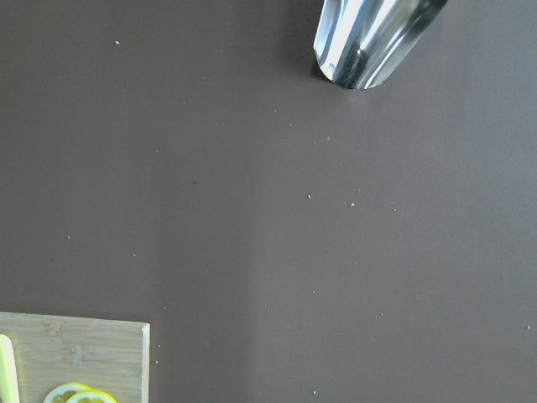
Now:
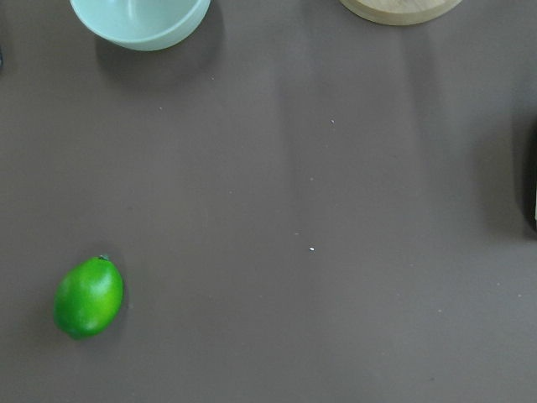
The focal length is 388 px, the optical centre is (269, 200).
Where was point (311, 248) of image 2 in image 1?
[117, 42]
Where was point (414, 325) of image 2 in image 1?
[193, 132]
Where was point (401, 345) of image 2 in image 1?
[177, 148]
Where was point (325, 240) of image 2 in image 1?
[131, 37]
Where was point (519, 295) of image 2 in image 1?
[291, 125]
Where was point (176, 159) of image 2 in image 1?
out of view
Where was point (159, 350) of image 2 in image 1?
out of view
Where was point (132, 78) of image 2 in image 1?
out of view
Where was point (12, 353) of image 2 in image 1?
out of view
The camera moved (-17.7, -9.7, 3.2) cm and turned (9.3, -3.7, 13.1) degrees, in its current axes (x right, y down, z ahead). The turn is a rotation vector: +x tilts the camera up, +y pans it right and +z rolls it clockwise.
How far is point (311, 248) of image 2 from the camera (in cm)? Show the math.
In image 1: (117, 42)
Lens distortion: small
Without the rotation = (117, 42) rotated by (-9.3, 3.7, -13.1) degrees = (128, 146)
Parallax in x = 128 − 311 = -183 px
Pixels from centre = 128 − 269 = -141 px
Depth = (focal length × move right − pixels from centre × move ahead) ÷ parallax = (388 × (-17.7) − (-141) × 3.2) ÷ (-183) = (-6867.6 − (-451.2)) ÷ (-183) = -6416.4 ÷ (-183) = 35.1 cm
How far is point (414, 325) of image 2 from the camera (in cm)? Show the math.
In image 1: (193, 132)
Lens distortion: small
Without the rotation = (193, 132) rotated by (-9.3, 3.7, -13.1) degrees = (213, 211)
Parallax in x = 213 − 414 = -201 px
Pixels from centre = 213 − 269 = -56 px
Depth = (focal length × move right − pixels from centre × move ahead) ÷ parallax = (388 × (-17.7) − (-56) × 3.2) ÷ (-201) = (-6867.6 − (-179.2)) ÷ (-201) = -6688.4 ÷ (-201) = 33.3 cm
